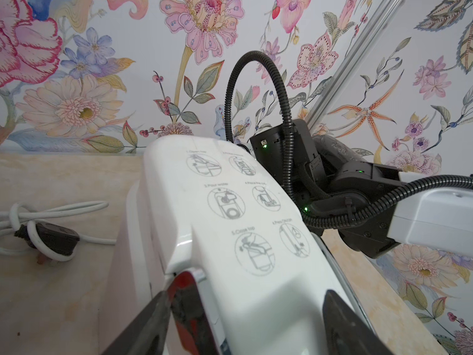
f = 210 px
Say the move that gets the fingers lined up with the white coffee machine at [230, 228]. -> 9 millimetres left, then 20 millimetres up
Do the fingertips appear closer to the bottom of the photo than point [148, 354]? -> nope
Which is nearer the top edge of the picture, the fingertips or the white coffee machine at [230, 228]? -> the white coffee machine at [230, 228]
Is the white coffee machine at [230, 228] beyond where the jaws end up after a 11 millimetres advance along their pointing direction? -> yep
